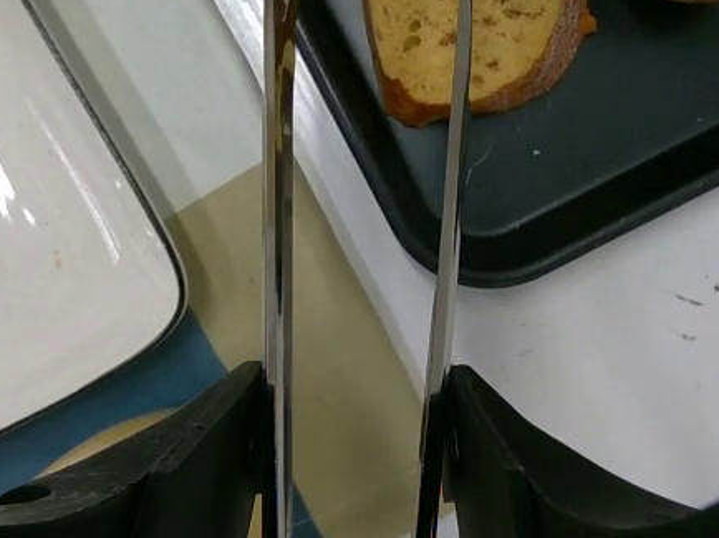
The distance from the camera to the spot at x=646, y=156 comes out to 235mm.
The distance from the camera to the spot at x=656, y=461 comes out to 253mm.
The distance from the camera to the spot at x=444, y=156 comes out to 236mm.
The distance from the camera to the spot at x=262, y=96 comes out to 225mm.
